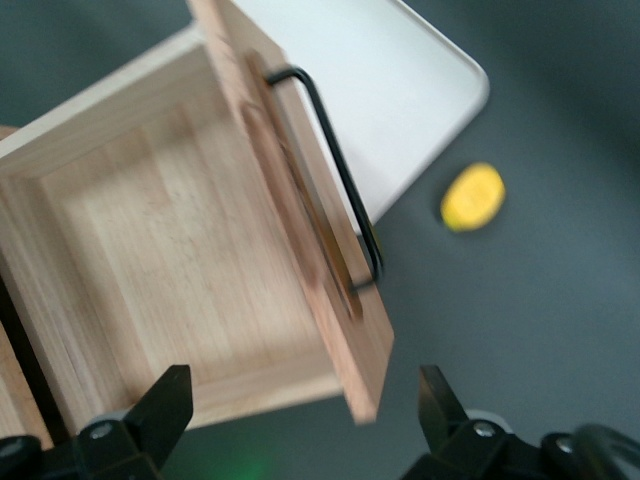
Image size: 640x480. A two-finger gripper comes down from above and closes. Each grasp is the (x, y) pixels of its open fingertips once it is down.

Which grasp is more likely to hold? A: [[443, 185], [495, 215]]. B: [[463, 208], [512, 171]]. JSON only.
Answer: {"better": "A", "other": "finger_hits_object"}

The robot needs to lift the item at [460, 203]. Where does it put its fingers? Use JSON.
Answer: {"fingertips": [[446, 182], [495, 214]]}

